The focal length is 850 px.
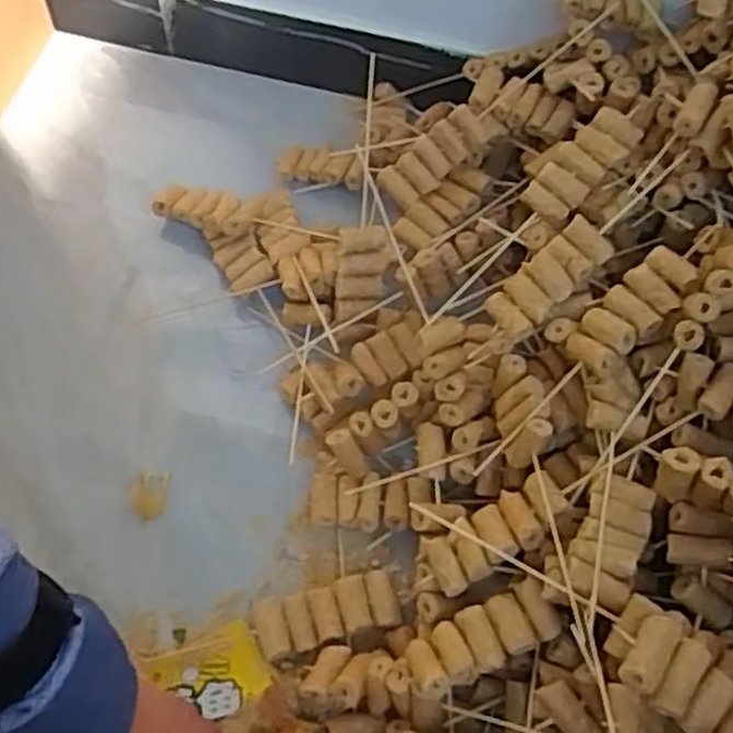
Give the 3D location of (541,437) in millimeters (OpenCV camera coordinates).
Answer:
(117, 47, 568)

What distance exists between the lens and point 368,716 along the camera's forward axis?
0.559 metres

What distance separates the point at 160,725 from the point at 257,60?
25.19 inches

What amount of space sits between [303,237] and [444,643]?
347 millimetres

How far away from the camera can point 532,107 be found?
0.700m

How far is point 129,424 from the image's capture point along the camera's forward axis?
0.664 meters

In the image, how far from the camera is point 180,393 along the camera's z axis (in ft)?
2.229

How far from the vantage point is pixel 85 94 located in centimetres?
86.7

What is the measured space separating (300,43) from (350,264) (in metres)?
0.274

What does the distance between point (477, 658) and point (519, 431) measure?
0.482ft

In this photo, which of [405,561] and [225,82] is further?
[225,82]

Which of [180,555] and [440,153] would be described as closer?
[180,555]

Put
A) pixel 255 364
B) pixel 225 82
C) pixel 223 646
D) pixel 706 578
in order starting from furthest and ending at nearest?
1. pixel 225 82
2. pixel 255 364
3. pixel 223 646
4. pixel 706 578

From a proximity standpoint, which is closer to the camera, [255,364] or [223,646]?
[223,646]

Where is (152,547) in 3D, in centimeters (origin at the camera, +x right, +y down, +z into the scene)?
(-15.6, 13.0, 62.2)

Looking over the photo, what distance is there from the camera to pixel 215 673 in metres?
0.583

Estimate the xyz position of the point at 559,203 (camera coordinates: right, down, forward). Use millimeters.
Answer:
(142, -121, 619)

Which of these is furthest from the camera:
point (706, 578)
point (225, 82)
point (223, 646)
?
point (225, 82)

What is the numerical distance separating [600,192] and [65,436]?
44.7 centimetres

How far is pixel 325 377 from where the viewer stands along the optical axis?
65.5 cm

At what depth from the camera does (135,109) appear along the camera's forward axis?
88.0 cm

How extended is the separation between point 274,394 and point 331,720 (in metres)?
0.243

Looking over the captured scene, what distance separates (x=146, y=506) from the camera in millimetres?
632
